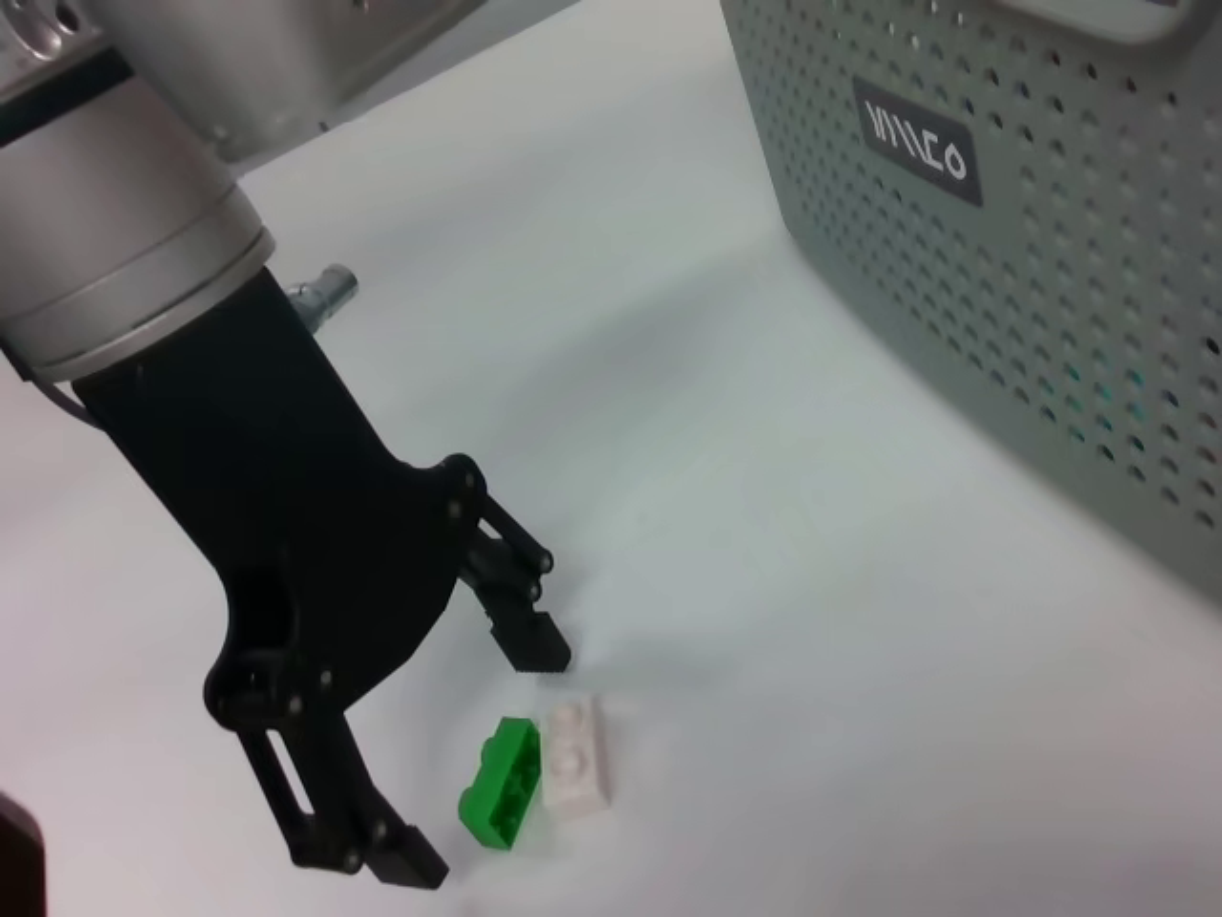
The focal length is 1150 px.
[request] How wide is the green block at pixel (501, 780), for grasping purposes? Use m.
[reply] 0.017 m.
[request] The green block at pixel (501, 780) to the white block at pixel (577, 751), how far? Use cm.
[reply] 2.2 cm.
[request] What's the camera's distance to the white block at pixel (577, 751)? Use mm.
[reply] 313 mm.
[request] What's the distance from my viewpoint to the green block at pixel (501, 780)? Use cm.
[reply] 30.8 cm.
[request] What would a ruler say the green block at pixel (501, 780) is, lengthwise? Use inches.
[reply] 1.3 in.
